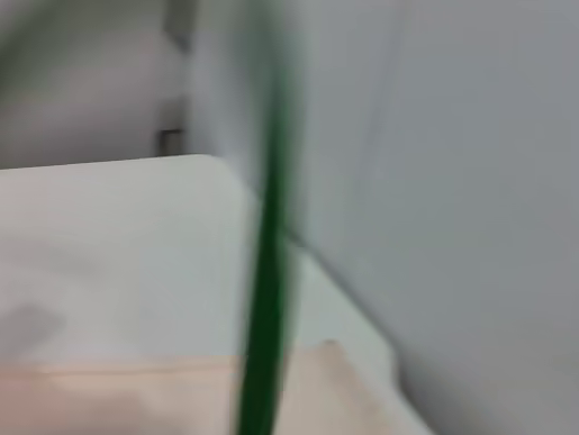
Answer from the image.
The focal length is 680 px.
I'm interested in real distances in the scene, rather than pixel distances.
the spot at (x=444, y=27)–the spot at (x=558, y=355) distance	226 millimetres
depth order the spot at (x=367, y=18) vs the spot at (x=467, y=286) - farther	the spot at (x=367, y=18)
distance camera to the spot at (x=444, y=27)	466 millimetres
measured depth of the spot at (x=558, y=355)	397 millimetres
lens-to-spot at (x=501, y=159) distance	427 millimetres
